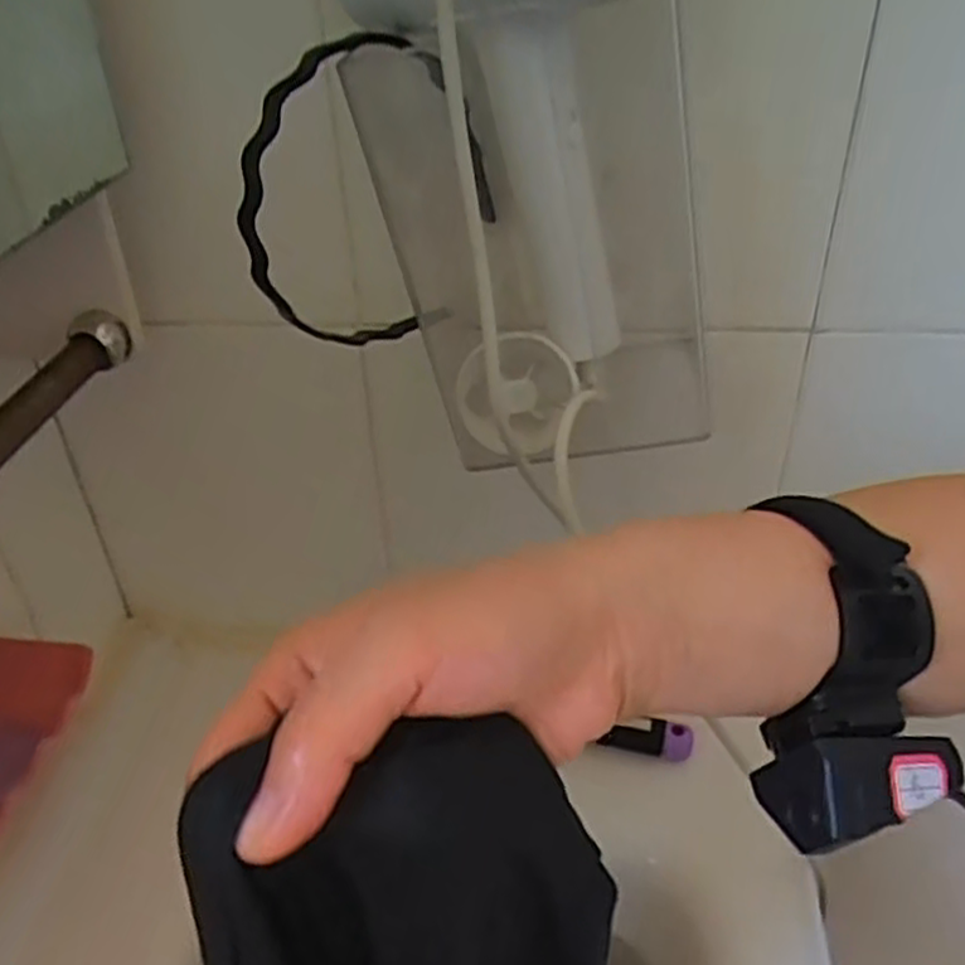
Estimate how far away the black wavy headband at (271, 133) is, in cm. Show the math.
Endpoints: (364, 31), (364, 347)
True size ≈ 14.0 cm
Apparent size = 347 − 31 = 316 px
Focal length ≈ 870 px
Distance from the camera = focal length × true size / apparent size = 870 × 14.0 / 316 = 38.5 cm
